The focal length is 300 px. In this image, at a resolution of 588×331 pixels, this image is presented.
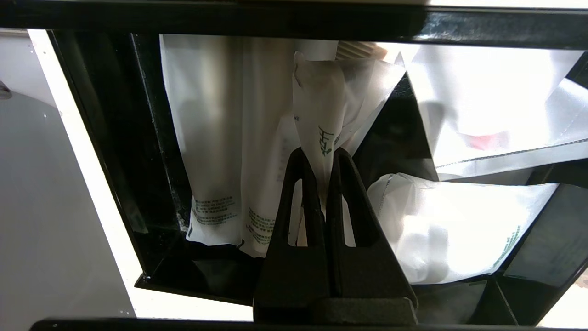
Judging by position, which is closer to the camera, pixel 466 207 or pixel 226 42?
pixel 226 42

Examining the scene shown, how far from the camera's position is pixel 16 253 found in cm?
112.8

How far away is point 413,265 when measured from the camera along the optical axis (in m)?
0.14

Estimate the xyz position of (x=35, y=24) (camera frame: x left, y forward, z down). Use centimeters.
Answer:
(7.5, 8.6, -4.2)

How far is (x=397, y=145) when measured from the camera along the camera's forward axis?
140 mm

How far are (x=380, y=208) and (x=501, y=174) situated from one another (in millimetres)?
57

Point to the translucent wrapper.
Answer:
(321,100)

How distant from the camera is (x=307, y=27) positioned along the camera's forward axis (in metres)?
0.08

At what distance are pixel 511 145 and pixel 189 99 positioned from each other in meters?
0.14

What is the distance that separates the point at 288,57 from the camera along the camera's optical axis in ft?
0.37

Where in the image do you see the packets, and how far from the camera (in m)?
(221, 138), 0.141 m

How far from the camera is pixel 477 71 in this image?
0.10 meters

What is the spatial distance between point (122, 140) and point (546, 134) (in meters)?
0.17

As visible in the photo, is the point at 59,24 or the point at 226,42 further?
the point at 226,42

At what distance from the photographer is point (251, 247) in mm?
161

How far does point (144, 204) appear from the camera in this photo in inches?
6.02

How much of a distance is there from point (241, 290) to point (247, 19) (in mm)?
138

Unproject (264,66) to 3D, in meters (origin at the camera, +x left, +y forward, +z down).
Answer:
(0.012, 0.115, -0.040)

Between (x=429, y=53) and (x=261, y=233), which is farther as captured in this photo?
(x=261, y=233)
